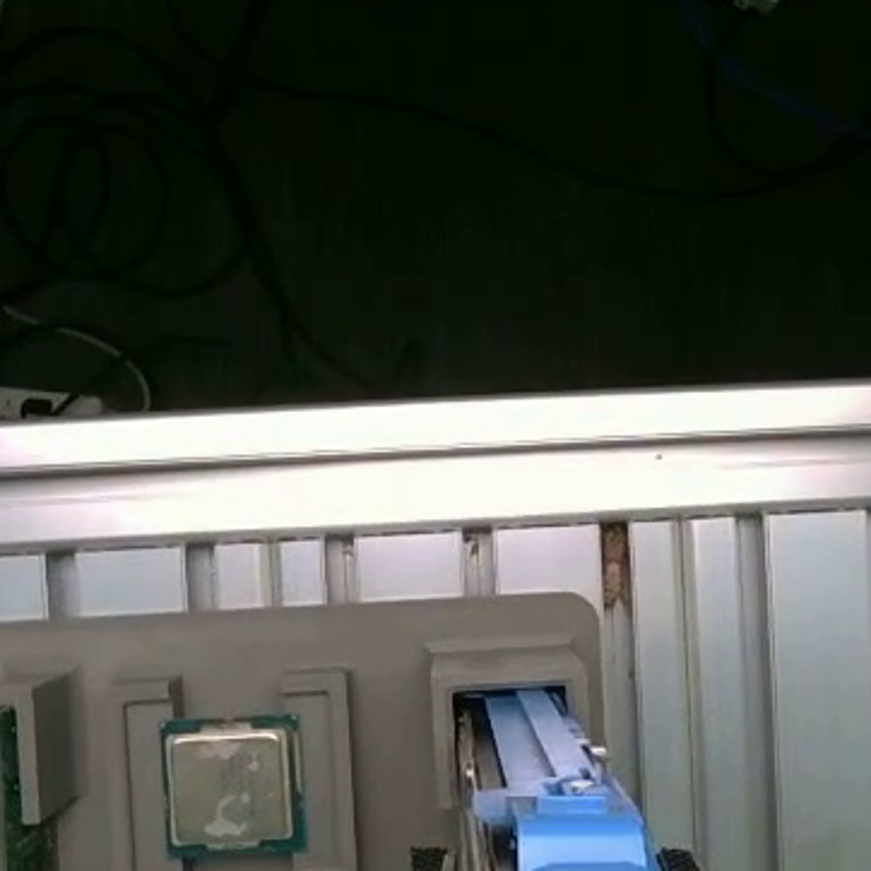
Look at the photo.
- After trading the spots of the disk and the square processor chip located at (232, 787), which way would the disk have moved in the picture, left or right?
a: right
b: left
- b
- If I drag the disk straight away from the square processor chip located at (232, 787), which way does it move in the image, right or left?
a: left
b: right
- b
